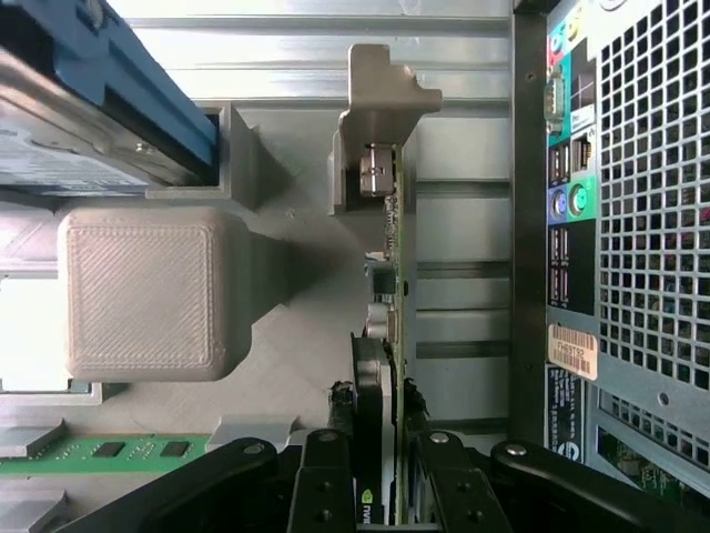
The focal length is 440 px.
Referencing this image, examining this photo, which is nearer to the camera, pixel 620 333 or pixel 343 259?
pixel 620 333

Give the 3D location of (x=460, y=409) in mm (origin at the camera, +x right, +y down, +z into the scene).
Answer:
(54, 69, 219)

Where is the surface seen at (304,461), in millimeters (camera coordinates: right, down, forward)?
(-11, 40, 93)

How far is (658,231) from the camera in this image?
0.435ft

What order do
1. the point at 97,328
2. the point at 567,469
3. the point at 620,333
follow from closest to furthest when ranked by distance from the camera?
the point at 97,328, the point at 567,469, the point at 620,333

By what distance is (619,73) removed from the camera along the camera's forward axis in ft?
0.492

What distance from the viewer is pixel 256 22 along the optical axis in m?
0.211

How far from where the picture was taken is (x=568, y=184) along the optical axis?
0.600 ft

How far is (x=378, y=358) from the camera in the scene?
0.463 ft

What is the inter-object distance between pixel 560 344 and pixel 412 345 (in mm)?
67

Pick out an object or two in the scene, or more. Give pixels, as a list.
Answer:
- gpu (391, 278)

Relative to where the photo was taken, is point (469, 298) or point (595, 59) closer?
point (595, 59)

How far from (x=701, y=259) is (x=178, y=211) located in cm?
13.2

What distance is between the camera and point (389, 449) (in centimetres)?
13.1

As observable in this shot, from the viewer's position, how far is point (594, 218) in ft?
0.542

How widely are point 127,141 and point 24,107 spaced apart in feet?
0.091

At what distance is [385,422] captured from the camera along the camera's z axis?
131mm

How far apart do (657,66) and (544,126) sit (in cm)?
6.5
